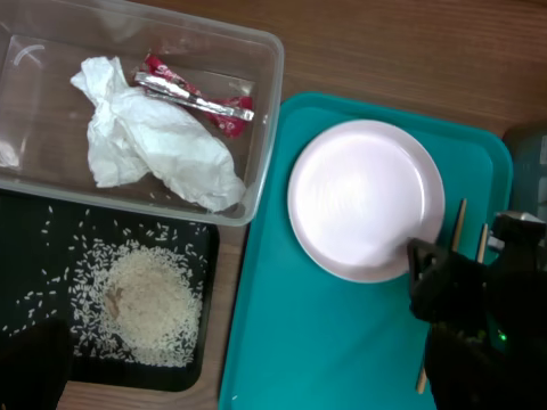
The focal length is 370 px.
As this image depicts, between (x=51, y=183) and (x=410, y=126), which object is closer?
(x=51, y=183)

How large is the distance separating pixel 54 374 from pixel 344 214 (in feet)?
1.28

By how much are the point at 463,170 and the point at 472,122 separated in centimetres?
6.4

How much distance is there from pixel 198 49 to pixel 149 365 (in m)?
0.35

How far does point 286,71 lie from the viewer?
451 millimetres

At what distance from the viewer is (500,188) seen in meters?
0.47

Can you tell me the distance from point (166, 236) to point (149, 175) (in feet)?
0.23

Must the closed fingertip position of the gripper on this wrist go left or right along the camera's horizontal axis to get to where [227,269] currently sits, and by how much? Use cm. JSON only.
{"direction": "left", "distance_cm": 4.7}

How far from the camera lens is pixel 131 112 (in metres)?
0.39

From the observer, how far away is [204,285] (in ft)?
1.38

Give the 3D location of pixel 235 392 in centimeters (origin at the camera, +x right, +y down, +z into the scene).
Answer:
(-4.4, 21.6, 42.1)

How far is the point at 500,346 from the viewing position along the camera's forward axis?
260 mm

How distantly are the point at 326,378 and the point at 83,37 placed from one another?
1.560 feet

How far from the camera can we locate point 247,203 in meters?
0.35

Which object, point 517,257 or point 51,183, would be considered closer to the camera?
point 517,257

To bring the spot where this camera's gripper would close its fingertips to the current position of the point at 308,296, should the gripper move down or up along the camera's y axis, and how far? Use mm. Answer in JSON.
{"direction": "down", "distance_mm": 74}

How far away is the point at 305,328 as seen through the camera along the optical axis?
0.44 metres

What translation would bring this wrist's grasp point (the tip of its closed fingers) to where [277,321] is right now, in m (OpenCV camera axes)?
(0.011, 0.102, 0.338)

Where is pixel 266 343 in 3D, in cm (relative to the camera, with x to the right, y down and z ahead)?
(-0.9, 16.1, 43.0)

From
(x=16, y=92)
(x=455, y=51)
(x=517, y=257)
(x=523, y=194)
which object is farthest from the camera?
(x=455, y=51)

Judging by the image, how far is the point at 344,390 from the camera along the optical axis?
0.44 m

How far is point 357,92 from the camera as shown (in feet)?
1.52

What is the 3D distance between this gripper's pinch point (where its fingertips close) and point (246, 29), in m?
0.32

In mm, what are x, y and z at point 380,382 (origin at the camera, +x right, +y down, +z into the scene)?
(127, 213, 449)

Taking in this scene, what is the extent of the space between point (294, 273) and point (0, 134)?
0.37 m

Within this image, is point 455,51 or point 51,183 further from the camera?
point 455,51

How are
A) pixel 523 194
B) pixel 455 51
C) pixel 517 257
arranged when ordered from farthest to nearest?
pixel 455 51 → pixel 523 194 → pixel 517 257
